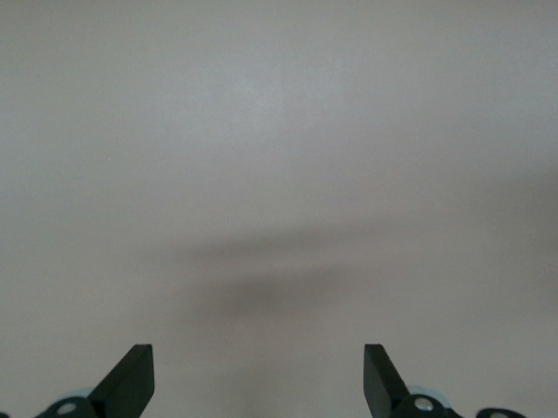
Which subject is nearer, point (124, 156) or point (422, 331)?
point (124, 156)

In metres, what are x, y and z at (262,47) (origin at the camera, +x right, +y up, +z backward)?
(-0.024, 0.234, -0.519)

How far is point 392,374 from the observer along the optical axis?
4.75 inches

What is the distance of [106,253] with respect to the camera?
558 millimetres

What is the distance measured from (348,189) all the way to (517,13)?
0.354 m

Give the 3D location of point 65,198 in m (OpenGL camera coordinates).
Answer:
(-0.326, 0.016, -0.544)

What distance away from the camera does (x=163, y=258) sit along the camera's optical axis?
56.2 centimetres

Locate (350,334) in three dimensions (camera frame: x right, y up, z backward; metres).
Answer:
(0.120, -0.209, -0.588)

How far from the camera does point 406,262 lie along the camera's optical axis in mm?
572

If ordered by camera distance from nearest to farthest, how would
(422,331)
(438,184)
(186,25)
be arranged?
1. (186,25)
2. (438,184)
3. (422,331)

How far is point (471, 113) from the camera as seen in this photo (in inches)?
21.25

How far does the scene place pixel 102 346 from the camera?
1.905 feet

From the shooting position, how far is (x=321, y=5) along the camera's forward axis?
512 mm

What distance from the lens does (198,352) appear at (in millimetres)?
586

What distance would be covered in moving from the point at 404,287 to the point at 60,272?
55.1 centimetres

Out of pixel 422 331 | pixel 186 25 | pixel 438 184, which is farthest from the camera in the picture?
pixel 422 331

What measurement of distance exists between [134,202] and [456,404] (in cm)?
64.2

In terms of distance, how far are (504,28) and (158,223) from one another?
0.595 metres

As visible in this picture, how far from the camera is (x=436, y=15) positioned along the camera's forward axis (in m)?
0.517

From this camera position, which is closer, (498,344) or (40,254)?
(40,254)

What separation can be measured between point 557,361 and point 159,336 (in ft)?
2.233

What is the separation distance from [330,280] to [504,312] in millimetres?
303
